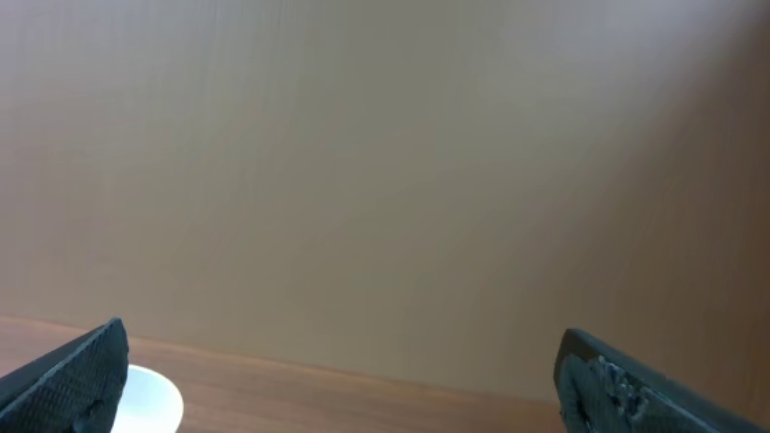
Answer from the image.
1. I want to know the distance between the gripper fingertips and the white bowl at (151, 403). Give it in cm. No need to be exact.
about 38 centimetres
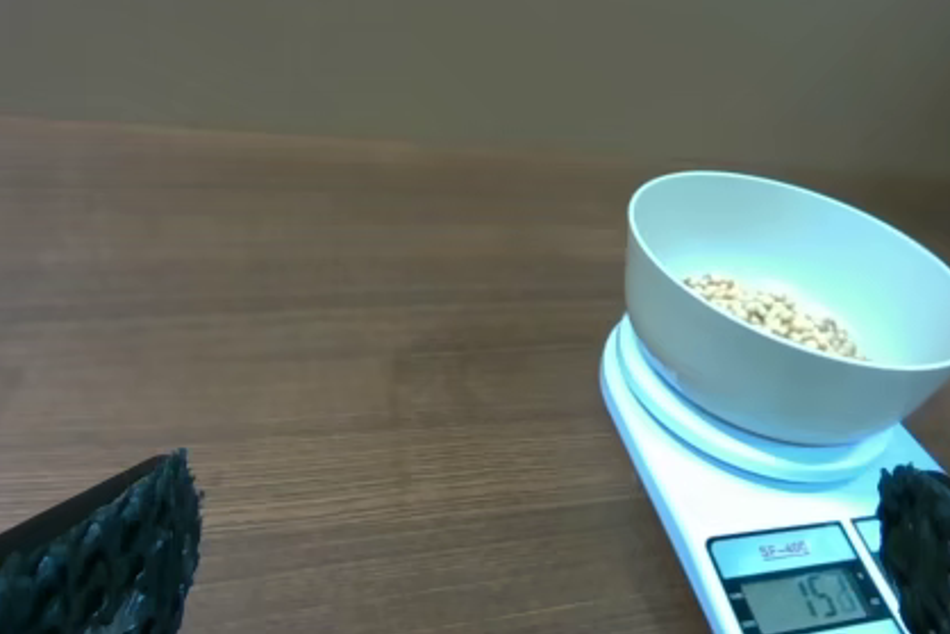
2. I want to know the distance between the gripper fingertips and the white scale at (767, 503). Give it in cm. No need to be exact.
about 25 centimetres
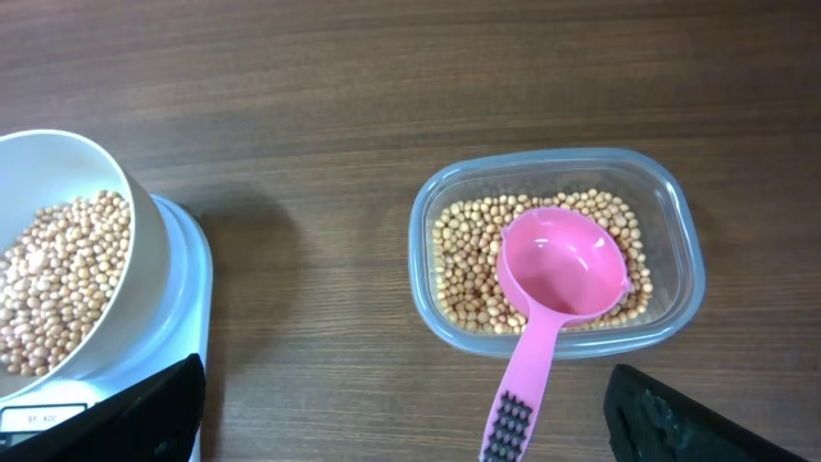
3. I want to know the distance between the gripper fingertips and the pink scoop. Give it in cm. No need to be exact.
about 20 centimetres
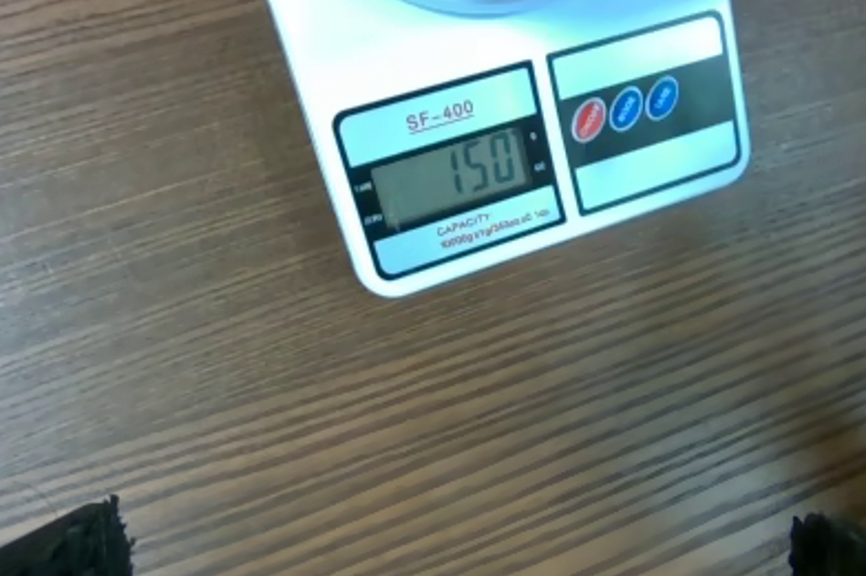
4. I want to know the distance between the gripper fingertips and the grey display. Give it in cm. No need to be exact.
about 16 centimetres
